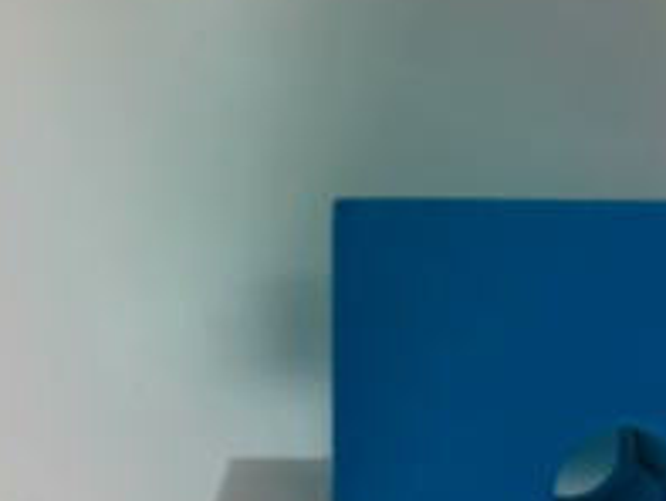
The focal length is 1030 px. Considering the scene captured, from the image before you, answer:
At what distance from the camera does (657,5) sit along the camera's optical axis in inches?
5.99

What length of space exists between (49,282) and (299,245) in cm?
3.7

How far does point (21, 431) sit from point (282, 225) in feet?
0.16

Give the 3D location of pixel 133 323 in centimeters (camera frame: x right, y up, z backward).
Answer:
(-3.0, -1.1, -15.4)

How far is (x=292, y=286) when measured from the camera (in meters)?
0.15

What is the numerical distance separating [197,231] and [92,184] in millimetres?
17

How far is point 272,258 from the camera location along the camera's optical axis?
0.15 meters

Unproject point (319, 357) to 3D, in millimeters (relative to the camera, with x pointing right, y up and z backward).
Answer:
(-2, -16, -155)

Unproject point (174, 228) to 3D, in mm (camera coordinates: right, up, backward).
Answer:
(-23, 3, -153)

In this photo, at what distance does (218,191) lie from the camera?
153mm

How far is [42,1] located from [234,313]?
53 millimetres

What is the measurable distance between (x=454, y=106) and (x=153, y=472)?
0.230 ft

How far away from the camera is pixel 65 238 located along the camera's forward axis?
15.3 centimetres

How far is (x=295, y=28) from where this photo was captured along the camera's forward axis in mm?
151

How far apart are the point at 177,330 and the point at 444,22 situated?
0.06m

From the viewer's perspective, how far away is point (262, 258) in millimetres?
154

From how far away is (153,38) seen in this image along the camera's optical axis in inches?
5.94

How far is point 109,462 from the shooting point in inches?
6.14
